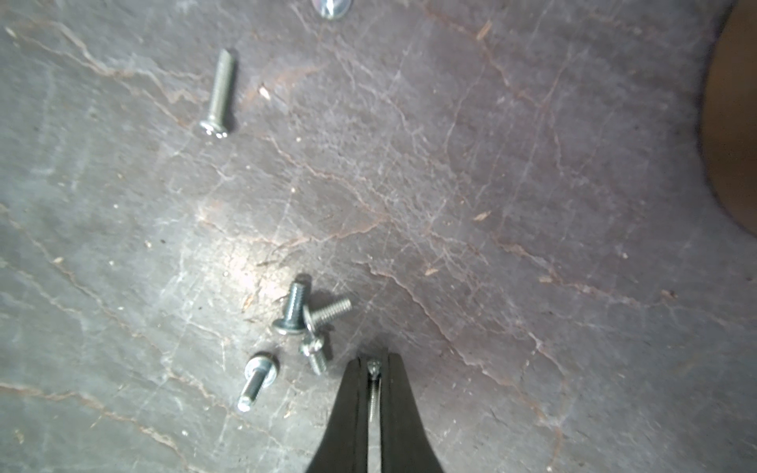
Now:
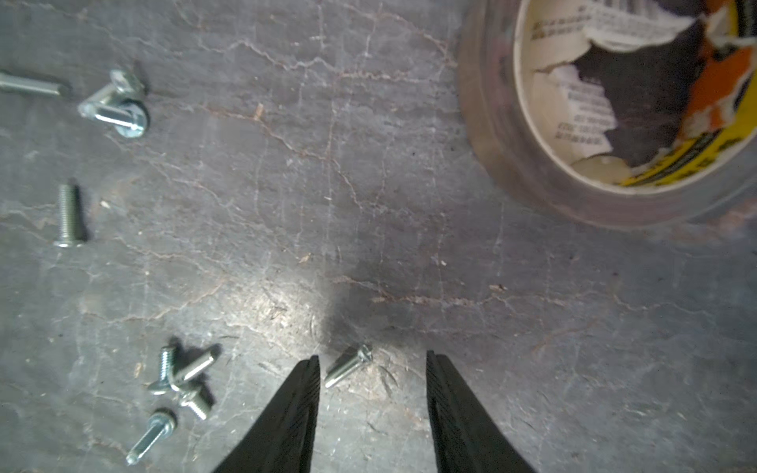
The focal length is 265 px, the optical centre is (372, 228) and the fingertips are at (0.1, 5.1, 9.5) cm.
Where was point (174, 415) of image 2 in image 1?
[278, 363]
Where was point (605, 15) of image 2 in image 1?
out of view
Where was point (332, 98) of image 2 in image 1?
[571, 39]
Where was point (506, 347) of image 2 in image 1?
[655, 358]
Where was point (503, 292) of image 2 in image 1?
[673, 299]
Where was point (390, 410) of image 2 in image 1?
[518, 400]
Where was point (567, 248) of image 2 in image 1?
[749, 268]
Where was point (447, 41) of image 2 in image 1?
[714, 9]
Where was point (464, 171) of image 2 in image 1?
[680, 160]
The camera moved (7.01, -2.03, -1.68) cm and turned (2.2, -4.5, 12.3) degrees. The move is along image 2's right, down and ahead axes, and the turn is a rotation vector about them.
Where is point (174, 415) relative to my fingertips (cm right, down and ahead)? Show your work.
In image 1: (278, 363)
Lens distortion: small
Corrected for the turn = (278, 363) rotated by (-2.2, 4.5, -12.3) degrees = (331, 388)
Parallax in x = 331 - 174 = 157 px
Pixels from centre = 331 - 372 = -41 px
Depth = (focal length · move right - pixels from centre · move ahead) / parallax = (265 · 7.01 - (-41) · (-1.68)) / 157 = (1857.65 - 68.88) / 157 = 1788.77 / 157 = 11.4 cm
Right of the camera ≈ -8.5 cm
Down from the camera ≈ 7.5 cm
From the fingertips = (right, down, depth) - fingertips = (-8.5, 7.5, 11.4) - (0.1, 5.1, 9.5) = (-8.6, 2.4, 1.9) cm
Would the fingertips close on that exact spot? no
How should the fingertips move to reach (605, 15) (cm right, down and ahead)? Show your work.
In image 1: out of view, so can't triangulate
Estimated depth ≈ 8.3 cm
Right of the camera ≈ 7.4 cm
Down from the camera ≈ -6.3 cm
From the fingertips = (right, down, depth) - fingertips = (7.4, -6.3, 8.3) - (0.1, 5.1, 9.5) = (7.3, -11.4, -1.2) cm
Would the fingertips close on that exact spot? no
